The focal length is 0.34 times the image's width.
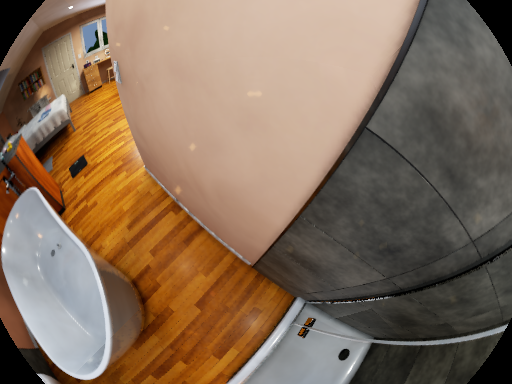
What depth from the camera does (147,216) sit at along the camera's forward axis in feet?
4.214

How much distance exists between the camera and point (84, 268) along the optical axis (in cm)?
76.9

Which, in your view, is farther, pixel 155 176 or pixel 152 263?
pixel 155 176

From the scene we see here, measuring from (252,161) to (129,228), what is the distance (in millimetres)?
1366

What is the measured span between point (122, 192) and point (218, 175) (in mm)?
1392

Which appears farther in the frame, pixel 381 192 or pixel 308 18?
pixel 381 192

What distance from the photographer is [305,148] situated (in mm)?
332

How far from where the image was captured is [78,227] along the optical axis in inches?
40.44

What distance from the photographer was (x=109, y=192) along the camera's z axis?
131.6cm

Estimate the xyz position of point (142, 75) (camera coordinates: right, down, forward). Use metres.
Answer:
(-0.492, -0.505, 0.507)

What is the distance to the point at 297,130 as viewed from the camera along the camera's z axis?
0.316 metres

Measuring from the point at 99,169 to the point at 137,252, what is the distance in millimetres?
1225

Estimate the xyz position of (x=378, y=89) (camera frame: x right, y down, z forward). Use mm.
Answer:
(179, -150, 174)

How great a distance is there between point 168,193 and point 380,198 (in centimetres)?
153.4

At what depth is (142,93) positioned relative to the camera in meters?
0.603

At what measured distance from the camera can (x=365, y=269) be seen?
1.399 feet

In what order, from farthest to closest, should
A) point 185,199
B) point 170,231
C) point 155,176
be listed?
point 155,176, point 170,231, point 185,199

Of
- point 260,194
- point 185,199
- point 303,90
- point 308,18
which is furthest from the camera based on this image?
point 185,199

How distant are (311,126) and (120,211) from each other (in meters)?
1.691

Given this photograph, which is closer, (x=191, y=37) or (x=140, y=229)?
(x=191, y=37)

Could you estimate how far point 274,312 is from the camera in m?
1.043

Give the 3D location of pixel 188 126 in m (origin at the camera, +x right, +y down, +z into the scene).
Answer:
(-0.237, -0.230, 0.542)

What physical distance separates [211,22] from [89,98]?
16.593 ft
